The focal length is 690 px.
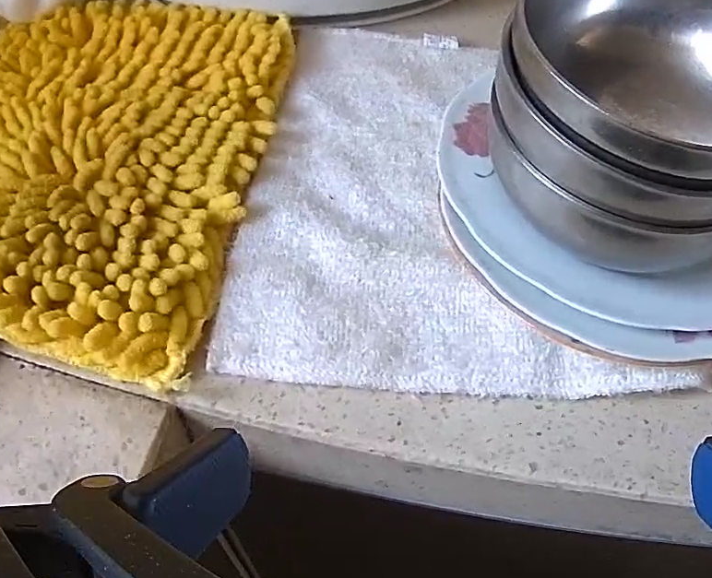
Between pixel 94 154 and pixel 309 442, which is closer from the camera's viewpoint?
pixel 309 442

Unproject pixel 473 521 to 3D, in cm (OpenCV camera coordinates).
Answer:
(4.9, 10.1, 29.1)

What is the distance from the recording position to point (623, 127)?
0.701ft

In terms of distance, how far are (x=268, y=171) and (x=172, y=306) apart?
0.307 feet

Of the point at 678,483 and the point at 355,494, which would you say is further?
the point at 355,494

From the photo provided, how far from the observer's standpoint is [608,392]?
0.905 feet

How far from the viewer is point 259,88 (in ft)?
1.250

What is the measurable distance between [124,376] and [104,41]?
23.9 centimetres

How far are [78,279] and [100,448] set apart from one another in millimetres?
77

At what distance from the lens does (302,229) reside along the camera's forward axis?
33.6cm

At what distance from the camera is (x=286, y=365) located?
0.295 m

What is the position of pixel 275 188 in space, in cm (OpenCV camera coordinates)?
(-4.1, -5.0, 35.1)

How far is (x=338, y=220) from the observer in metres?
0.338

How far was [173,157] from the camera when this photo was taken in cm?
35.4

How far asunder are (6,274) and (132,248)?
0.066 meters

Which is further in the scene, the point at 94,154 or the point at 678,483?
the point at 94,154

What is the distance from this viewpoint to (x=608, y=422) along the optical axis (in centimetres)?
27.2
